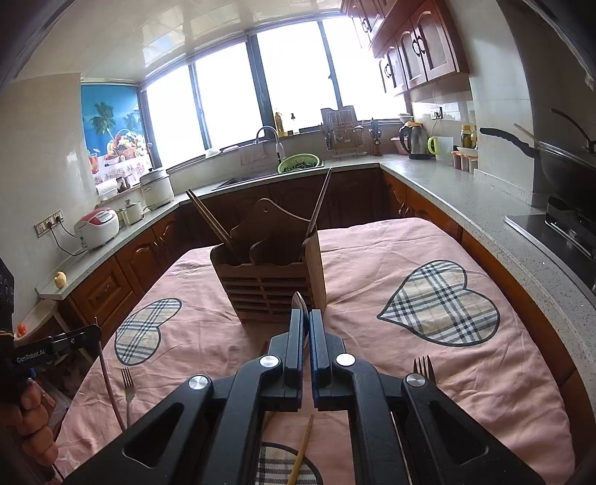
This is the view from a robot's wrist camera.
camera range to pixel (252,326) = 34.0 cm
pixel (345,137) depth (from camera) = 145.3 cm
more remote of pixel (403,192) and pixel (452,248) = pixel (403,192)
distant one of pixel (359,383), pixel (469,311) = pixel (469,311)
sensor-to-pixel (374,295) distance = 34.6 cm
